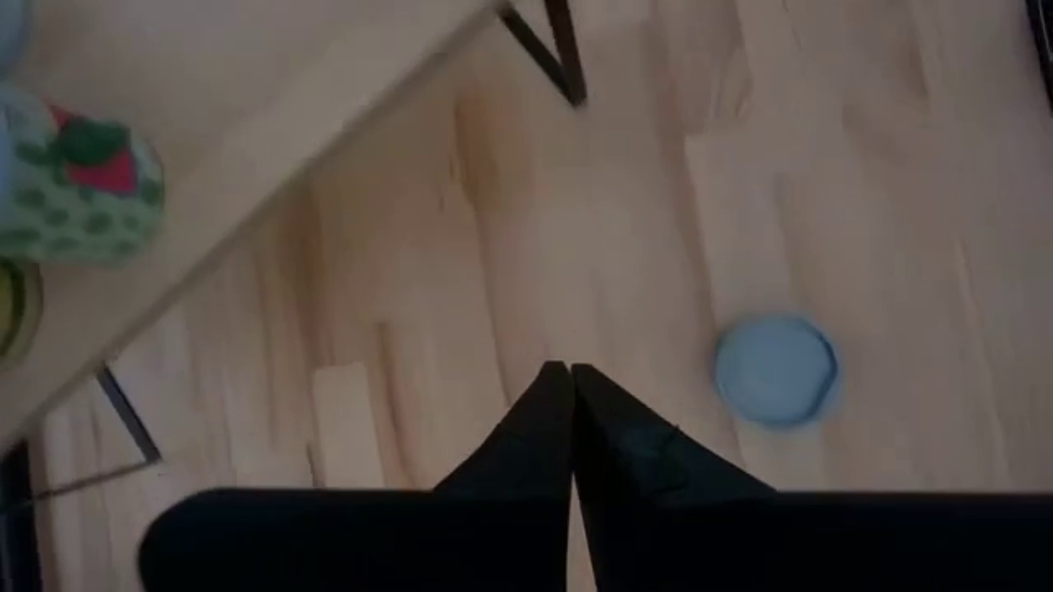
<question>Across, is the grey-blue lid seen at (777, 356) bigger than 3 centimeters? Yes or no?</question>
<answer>Yes.</answer>
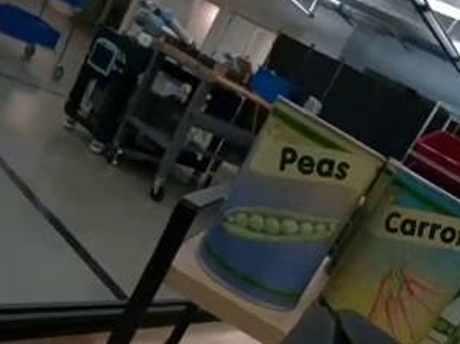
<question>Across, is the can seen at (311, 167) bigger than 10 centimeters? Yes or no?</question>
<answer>No.</answer>
